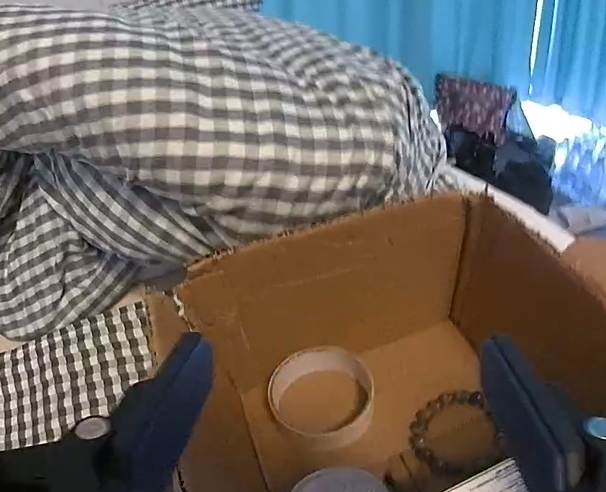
What's the straight distance from the open cardboard box seen at (x=362, y=264) over to the rumpled checked duvet seen at (x=89, y=149) in centimetres?
Approximately 22 cm.
Please compute the straight-line distance between the tape roll seen at (x=322, y=400) and the point at (x=217, y=346). Report lengths in centimetres.
Approximately 10 cm.
Which has the larger depth value, the point at (x=275, y=488) or the tape roll seen at (x=322, y=400)?
The tape roll seen at (x=322, y=400).
Say how far the point at (x=588, y=478) is from the point at (x=275, y=488). Report lengths in centimetres.
Approximately 29 cm.
nearer the camera? the open cardboard box seen at (x=362, y=264) or the rumpled checked duvet seen at (x=89, y=149)
The rumpled checked duvet.
Can you tell how far the point at (x=217, y=346) is from the camera in centimetres?
Approximately 33 cm.
Tell me by how much the point at (x=546, y=207) is farther from the camera than the point at (x=588, y=478). Report lengths in centimetres.
Approximately 138 cm.
If I'm looking through this camera, how far away is the point at (x=34, y=73) in centimetres?
Approximately 26 cm.
